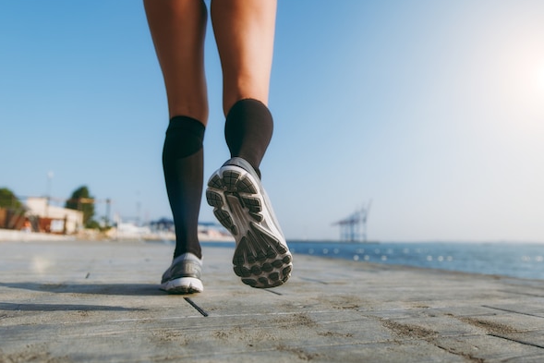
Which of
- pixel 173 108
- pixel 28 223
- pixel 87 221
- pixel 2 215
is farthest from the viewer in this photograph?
pixel 87 221

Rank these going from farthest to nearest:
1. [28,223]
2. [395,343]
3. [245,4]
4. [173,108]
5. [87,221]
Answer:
[87,221] > [28,223] > [173,108] > [245,4] > [395,343]

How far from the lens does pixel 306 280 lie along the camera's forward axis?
2022 mm

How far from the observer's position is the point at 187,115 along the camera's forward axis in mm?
1422

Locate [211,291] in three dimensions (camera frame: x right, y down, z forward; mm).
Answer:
(-211, 386, 1468)

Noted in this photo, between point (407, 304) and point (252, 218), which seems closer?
point (252, 218)

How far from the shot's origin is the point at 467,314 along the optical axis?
112 cm

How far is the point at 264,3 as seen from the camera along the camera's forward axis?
4.12 ft

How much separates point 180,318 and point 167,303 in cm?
24

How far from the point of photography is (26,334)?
767 millimetres

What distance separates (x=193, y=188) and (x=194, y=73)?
388 millimetres

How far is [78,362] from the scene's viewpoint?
0.60 metres

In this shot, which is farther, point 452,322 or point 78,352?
point 452,322

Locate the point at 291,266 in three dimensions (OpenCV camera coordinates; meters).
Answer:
(0.05, 0.21, 1.04)

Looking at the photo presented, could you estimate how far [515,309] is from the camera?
1.23 metres

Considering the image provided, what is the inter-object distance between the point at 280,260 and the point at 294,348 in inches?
12.6

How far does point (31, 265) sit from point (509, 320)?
2.61 metres

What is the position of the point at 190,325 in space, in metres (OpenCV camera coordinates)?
(-0.17, 0.30, 0.87)

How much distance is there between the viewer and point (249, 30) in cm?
121

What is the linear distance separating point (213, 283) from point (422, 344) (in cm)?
113

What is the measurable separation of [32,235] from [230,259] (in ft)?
57.8

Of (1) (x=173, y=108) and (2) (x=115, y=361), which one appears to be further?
(1) (x=173, y=108)

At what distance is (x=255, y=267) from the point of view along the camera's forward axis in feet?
3.35
